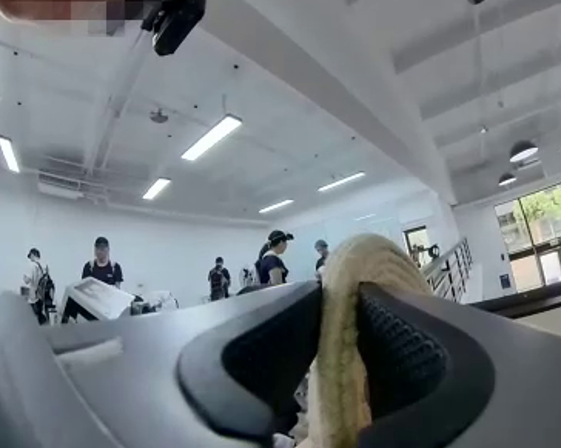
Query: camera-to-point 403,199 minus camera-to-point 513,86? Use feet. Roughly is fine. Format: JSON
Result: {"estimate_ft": 10}
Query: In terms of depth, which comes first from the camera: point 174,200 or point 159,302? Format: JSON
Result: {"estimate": "point 159,302"}
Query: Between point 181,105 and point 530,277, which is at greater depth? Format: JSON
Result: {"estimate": "point 530,277"}
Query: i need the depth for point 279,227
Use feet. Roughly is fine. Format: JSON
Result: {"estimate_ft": 24}
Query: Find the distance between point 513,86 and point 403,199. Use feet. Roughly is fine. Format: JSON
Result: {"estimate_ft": 12}
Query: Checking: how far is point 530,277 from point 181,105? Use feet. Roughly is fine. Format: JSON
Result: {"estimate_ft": 32}
